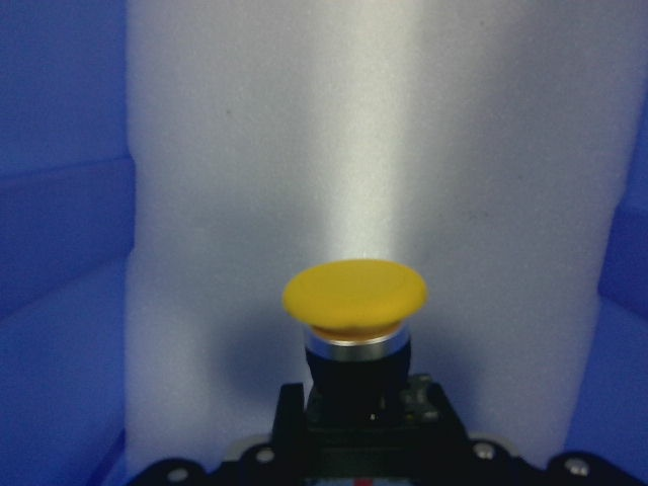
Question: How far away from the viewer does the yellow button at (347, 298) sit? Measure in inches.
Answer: 5.3 inches

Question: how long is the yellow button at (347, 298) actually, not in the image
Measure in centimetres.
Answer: 4.3 centimetres

